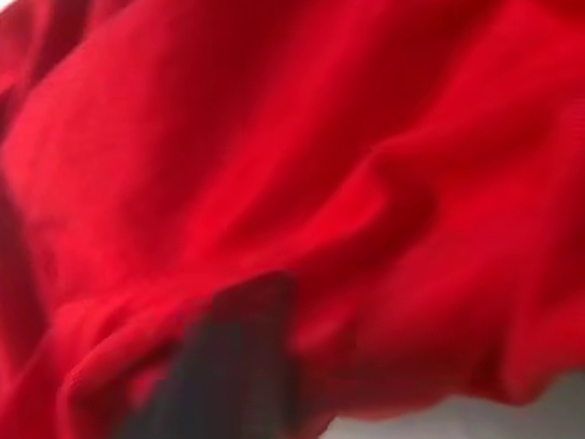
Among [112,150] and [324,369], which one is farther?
[112,150]

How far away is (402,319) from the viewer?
8.2cm

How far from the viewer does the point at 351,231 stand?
0.090 metres

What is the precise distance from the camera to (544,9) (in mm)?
91

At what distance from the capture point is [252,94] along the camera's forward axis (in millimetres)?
116

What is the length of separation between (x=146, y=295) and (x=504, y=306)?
0.054 metres

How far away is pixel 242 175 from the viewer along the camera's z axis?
111 mm

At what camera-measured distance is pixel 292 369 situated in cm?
8.5

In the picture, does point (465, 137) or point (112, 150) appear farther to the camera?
point (112, 150)

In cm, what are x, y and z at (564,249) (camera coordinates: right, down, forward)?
(2.7, 0.3, 6.7)

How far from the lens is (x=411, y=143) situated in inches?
3.62

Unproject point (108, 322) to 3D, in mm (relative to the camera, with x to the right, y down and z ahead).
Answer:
(-27, 15, 106)

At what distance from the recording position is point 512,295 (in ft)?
0.243

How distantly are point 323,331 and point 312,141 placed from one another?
31 mm

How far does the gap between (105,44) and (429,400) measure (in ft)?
0.274

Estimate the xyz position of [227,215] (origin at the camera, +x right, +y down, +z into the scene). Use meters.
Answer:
(-0.010, -0.001, 0.109)

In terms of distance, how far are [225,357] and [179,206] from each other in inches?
1.81

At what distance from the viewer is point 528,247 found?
0.242ft

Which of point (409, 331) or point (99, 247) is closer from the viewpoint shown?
point (409, 331)

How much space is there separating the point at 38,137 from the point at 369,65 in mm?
63
